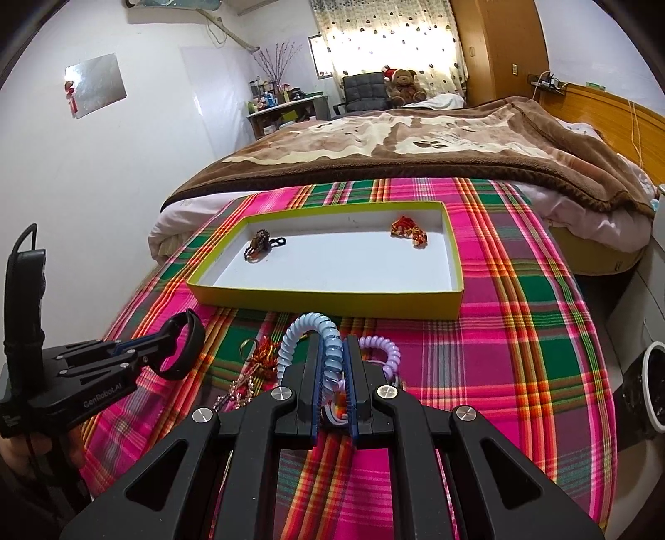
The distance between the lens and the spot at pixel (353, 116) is 155.2 cm.
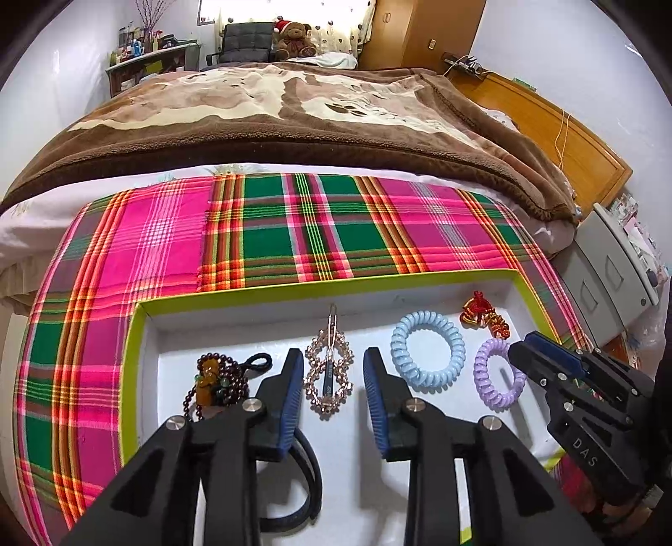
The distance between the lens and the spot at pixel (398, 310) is 16.5 cm.
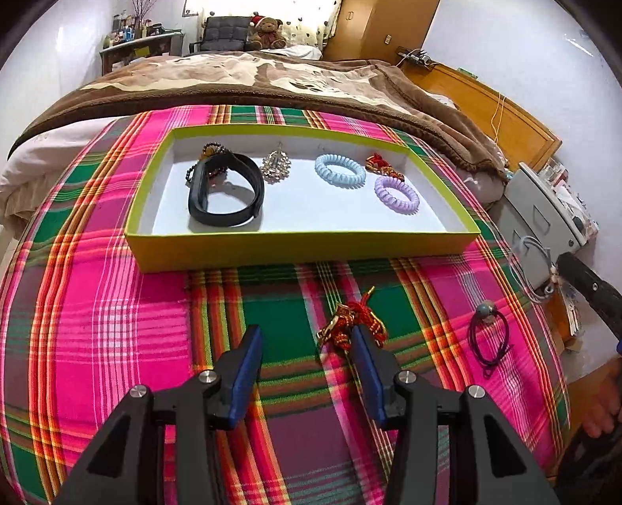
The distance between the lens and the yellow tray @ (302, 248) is 14.2 cm.
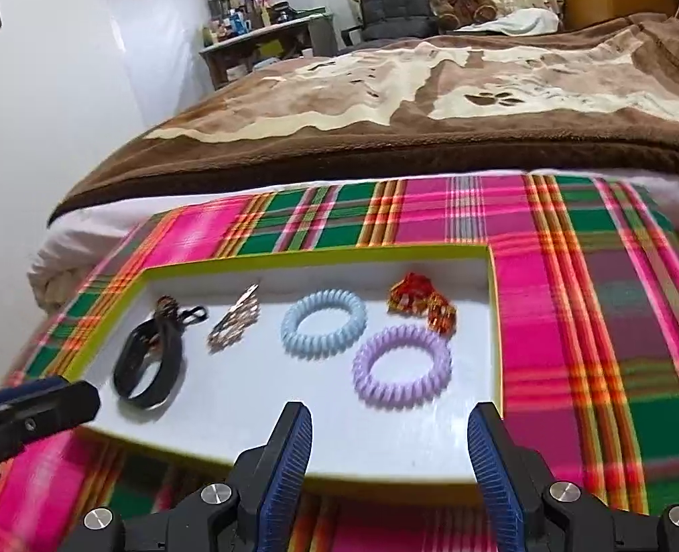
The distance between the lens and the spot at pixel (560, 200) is 30.6 cm.
